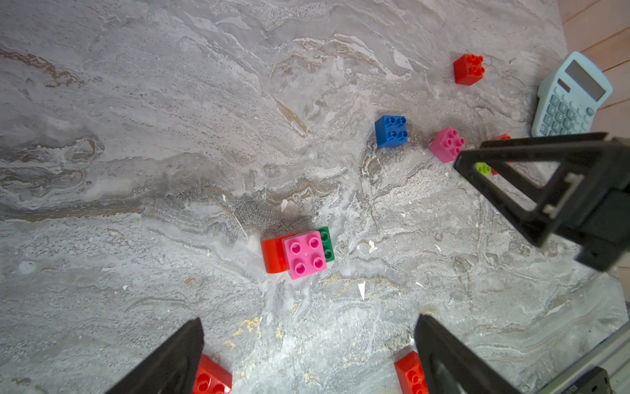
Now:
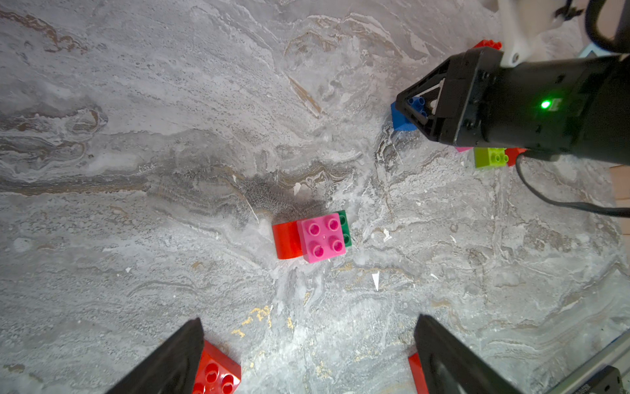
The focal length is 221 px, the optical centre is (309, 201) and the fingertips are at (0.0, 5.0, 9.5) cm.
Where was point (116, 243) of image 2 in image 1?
[114, 263]
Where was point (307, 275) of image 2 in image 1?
[295, 287]
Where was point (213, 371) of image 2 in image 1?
[205, 380]
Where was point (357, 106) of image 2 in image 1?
[342, 123]
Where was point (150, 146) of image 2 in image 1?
[144, 171]
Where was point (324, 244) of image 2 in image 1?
[306, 261]
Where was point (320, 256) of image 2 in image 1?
[301, 273]
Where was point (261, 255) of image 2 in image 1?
[250, 269]
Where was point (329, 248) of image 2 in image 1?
[310, 265]
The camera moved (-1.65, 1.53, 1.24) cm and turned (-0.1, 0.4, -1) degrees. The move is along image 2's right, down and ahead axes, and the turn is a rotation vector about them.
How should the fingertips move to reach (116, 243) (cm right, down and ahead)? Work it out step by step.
Same point in image 1: (114, 263)
Lens distortion: small, but non-square pixels can throw off triangulation
Depth ~ 17.9 cm
Right of the camera ~ -15.6 cm
Down from the camera ~ 3.2 cm
Offset = (right, down, depth) - fingertips = (-15.6, 3.2, 17.9) - (0.0, 5.0, 9.5) = (-15.6, -1.8, 8.4) cm
If I closed now, would that point be between the fingertips? no
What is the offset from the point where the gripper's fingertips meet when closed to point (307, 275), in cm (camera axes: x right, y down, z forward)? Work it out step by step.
Same point in image 1: (295, 287)
Lens distortion: small
With the camera's turn undone = (295, 287) rotated by (0.1, -0.4, 1) degrees = (292, 286)
Parallax in x = 292 - 307 = -15 px
Pixels from centre = 292 - 309 = -17 px
Depth = (focal length * move right - pixels from centre * move ahead) / parallax = (221 * (-1.65) - (-17) * 1.24) / (-15) = (-364.65 - (-21.08)) / (-15) = -343.57 / (-15) = 22.9 cm
Right of the camera ~ -0.1 cm
Down from the camera ~ 7.2 cm
Offset = (right, down, depth) - fingertips = (-0.1, 7.2, 22.9) - (0.0, 5.0, 9.5) = (-0.1, 2.2, 13.4) cm
If I closed now, would that point be between the fingertips? no
